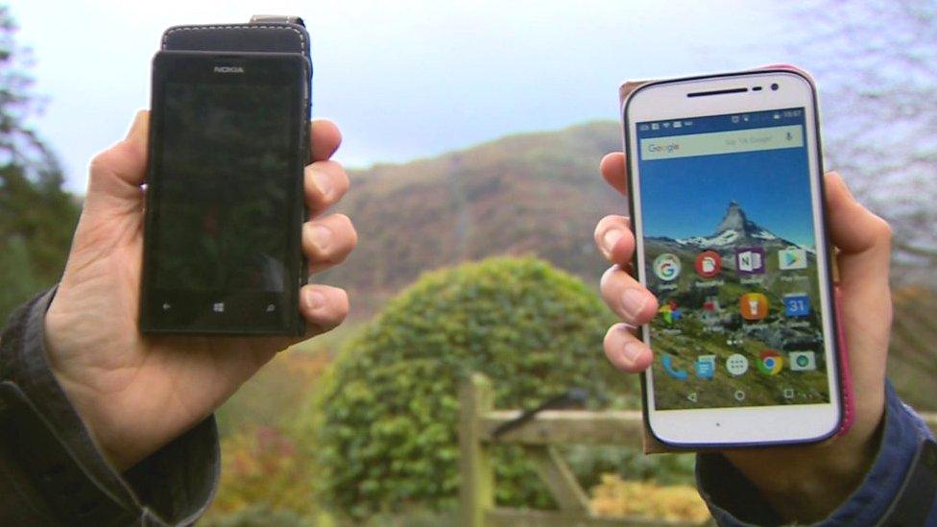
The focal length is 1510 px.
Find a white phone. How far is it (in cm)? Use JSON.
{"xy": [734, 259], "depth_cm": 62.1}
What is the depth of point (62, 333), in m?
0.63
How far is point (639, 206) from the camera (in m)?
0.63
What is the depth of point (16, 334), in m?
0.63
